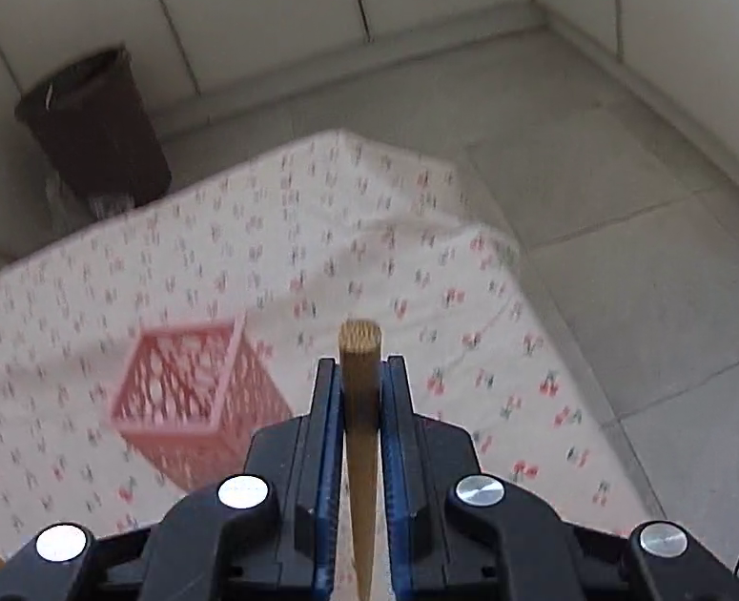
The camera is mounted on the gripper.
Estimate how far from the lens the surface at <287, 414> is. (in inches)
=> 15.4
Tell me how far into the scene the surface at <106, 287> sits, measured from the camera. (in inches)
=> 21.4
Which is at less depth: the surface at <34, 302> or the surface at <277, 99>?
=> surface at <34, 302>
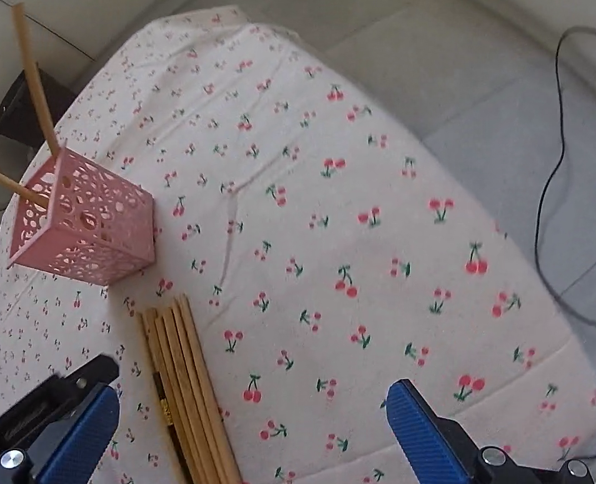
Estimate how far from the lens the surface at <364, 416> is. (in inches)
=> 6.6
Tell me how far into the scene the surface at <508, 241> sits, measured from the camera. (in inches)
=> 6.6
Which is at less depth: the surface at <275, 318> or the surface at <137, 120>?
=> surface at <275, 318>
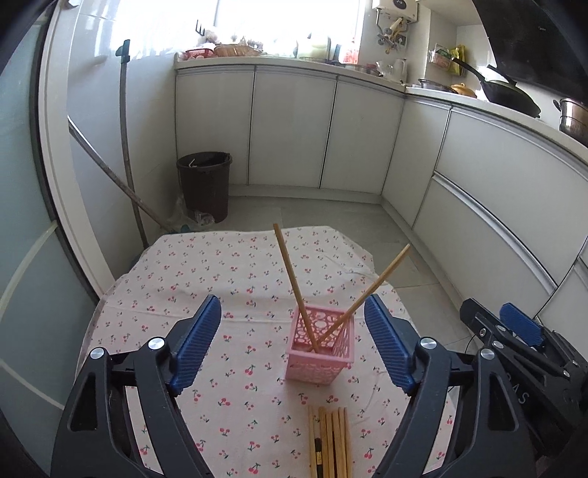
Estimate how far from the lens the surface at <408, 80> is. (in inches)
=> 47.6
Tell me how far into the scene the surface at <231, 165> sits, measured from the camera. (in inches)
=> 44.4
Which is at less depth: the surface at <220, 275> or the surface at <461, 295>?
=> surface at <220, 275>
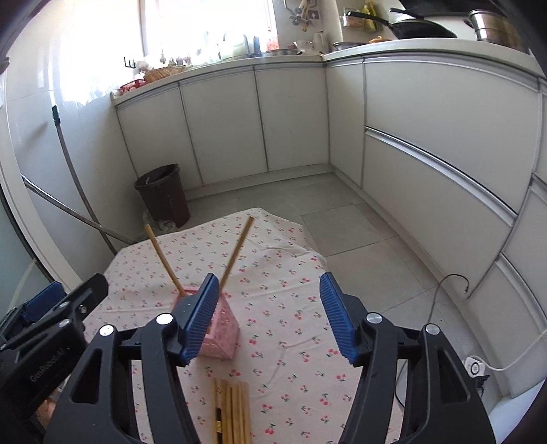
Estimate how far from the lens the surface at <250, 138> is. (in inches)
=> 43.9
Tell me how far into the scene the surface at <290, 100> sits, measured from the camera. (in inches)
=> 40.2
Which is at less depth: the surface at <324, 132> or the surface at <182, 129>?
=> surface at <182, 129>
